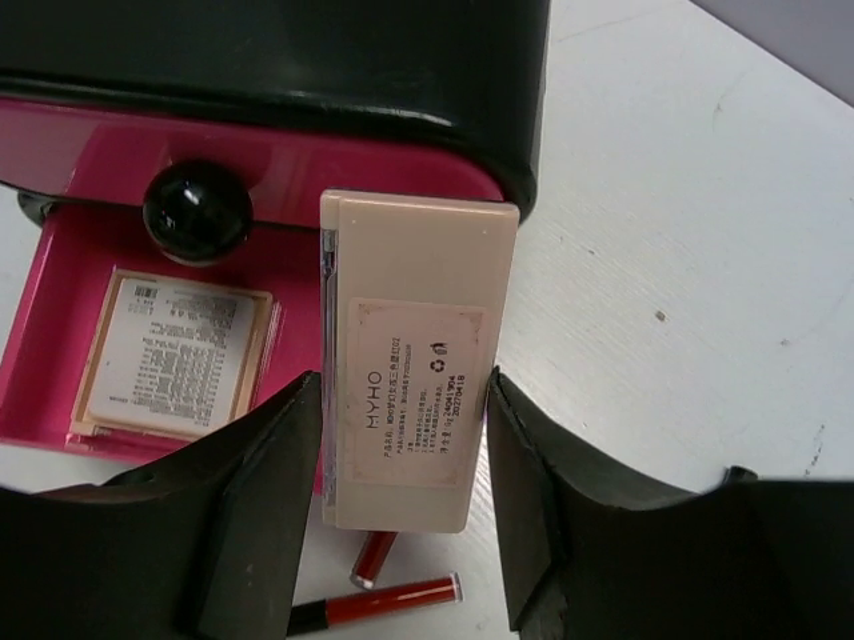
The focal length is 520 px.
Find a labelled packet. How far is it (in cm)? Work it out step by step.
Pixel: (172, 354)
Edges: (90, 350), (257, 377)
Apparent size = √((257 - 90)² + (377 - 350)²) = 169 px
Real size ≈ 6.9 cm
Distance from the camera = focal length × real size / apparent size = 520 × 6.9 / 169 = 21.2 cm
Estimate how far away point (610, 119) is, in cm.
34.8
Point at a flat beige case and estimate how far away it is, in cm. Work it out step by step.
Pixel: (416, 307)
Edges: (325, 358), (490, 371)
Apparent size = √((490 - 325)² + (371 - 358)²) = 166 px
Real size ≈ 4.4 cm
Distance from the camera = focal length × real size / apparent size = 520 × 4.4 / 166 = 13.8 cm
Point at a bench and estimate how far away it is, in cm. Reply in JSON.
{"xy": [694, 199], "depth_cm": 33.1}
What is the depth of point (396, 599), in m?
0.252
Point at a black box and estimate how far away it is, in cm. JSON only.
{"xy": [267, 40], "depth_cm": 13.3}
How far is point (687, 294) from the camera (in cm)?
31.1
